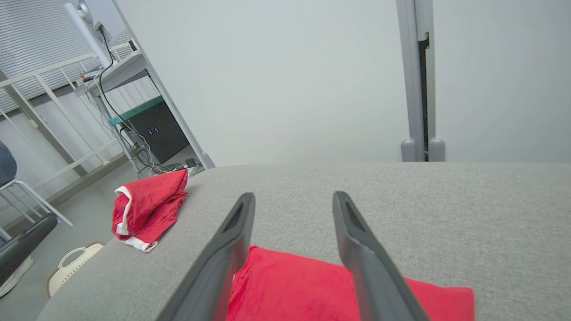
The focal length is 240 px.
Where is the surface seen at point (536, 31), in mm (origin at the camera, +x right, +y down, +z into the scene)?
(478, -246, 412)

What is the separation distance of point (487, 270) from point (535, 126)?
51.2cm

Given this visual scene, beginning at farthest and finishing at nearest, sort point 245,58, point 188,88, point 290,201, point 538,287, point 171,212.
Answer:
point 188,88 → point 245,58 → point 171,212 → point 290,201 → point 538,287

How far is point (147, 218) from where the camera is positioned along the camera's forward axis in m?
0.44

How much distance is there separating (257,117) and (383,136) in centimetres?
45.7

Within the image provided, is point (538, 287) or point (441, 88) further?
point (441, 88)

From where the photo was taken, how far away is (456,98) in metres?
0.55

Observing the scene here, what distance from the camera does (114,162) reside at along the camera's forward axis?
88.62 inches

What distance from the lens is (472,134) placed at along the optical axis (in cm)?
57.2

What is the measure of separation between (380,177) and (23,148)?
2589mm

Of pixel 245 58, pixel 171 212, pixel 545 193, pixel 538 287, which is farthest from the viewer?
pixel 245 58

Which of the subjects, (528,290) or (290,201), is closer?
(528,290)

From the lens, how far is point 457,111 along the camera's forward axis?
1.843 ft

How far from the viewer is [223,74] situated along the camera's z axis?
2.791 feet

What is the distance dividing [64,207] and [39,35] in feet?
4.42

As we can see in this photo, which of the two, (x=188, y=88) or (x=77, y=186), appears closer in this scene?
(x=188, y=88)

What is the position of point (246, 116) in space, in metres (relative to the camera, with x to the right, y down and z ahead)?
(-0.151, -0.170, 0.921)

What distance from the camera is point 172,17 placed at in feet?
2.66

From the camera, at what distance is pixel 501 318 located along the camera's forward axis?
0.544 ft

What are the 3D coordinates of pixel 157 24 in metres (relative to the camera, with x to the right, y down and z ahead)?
(-0.475, -0.503, 0.858)

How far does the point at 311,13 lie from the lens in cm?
60.0

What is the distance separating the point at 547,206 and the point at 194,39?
961mm

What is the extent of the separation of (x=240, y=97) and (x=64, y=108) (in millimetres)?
1947
